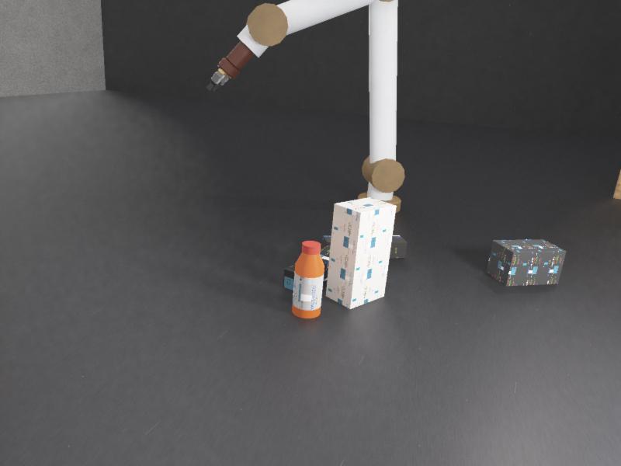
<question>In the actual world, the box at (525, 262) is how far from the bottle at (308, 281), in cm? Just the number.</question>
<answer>48.1</answer>
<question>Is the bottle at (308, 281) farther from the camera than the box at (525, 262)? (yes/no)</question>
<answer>no</answer>
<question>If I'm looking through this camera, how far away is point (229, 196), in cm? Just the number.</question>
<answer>151.5</answer>
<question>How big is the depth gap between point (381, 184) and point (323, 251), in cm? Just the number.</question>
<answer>40.2</answer>
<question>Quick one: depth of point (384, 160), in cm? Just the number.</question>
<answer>140.8</answer>
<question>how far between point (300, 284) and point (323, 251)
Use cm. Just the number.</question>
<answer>21.7</answer>
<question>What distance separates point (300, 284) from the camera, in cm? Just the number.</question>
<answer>81.9</answer>
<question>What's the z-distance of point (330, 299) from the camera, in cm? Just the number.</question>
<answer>90.7</answer>
